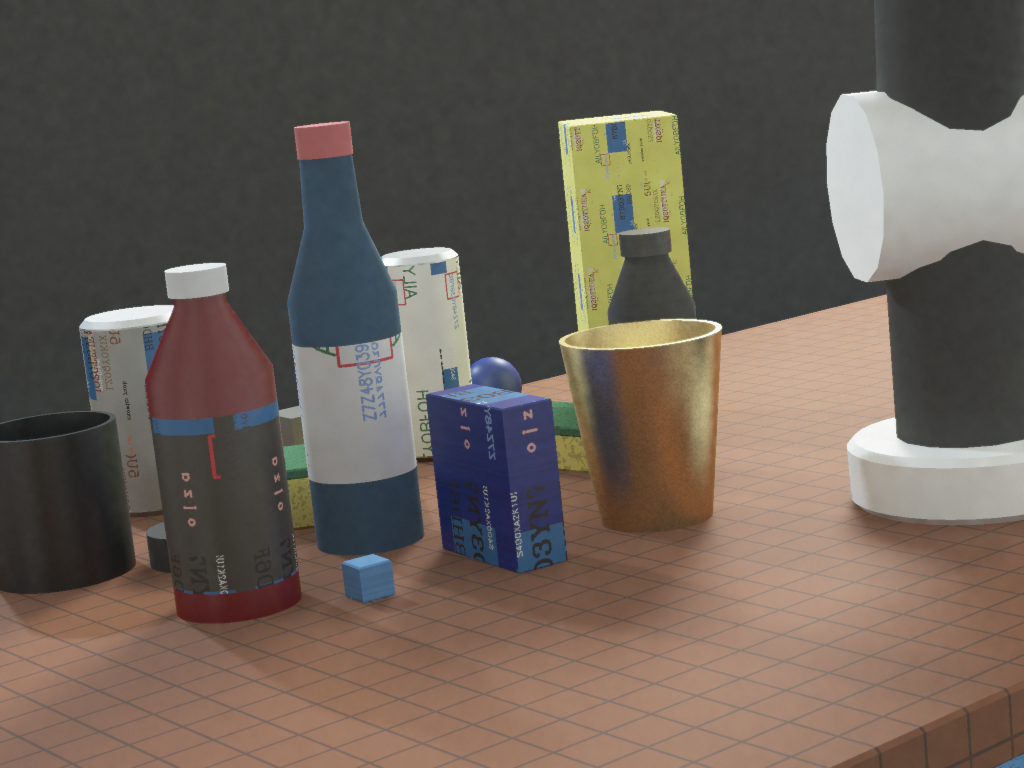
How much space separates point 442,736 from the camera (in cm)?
79.5

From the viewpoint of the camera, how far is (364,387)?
1068 mm

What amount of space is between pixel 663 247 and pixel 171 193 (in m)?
0.662

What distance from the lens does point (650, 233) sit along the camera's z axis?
1.150 m

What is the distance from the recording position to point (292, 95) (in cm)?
175.9

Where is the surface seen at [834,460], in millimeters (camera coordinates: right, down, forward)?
(192, 45, 1186)

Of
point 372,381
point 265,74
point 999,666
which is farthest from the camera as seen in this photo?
point 265,74

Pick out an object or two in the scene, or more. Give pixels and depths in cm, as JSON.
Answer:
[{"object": "cup", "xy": [648, 419], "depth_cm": 104.8}, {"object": "block", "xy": [368, 578], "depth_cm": 99.0}]

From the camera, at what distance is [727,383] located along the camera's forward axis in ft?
4.773

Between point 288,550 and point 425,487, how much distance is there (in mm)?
238

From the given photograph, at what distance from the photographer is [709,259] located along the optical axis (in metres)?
2.092

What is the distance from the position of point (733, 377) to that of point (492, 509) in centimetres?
48.8

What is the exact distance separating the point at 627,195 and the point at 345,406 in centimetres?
29.9

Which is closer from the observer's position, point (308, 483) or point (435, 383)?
point (308, 483)

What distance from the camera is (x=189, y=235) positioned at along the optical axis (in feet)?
5.598

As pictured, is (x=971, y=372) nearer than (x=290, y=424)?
Yes

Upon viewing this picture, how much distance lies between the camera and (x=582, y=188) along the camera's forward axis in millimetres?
1277

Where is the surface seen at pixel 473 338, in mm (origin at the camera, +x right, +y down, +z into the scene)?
(-37, -43, 1906)
